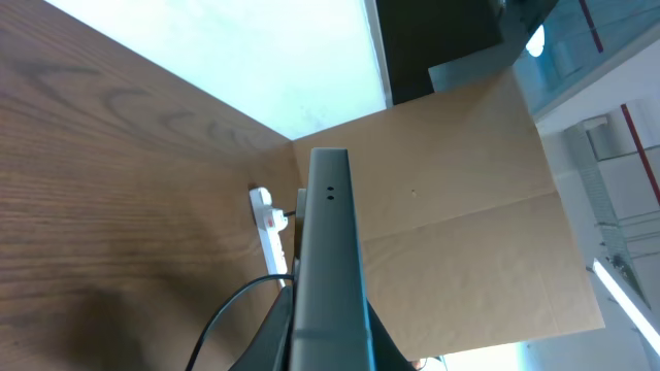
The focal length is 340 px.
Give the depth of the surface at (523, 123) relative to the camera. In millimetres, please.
Approx. 1009 mm
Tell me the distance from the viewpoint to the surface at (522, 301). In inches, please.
Approx. 38.8 in
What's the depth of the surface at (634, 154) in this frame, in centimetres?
Approx. 269.5 cm
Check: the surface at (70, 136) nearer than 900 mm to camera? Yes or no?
Yes
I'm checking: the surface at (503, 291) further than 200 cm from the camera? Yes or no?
No
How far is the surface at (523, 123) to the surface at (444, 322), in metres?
Approx. 0.654 m
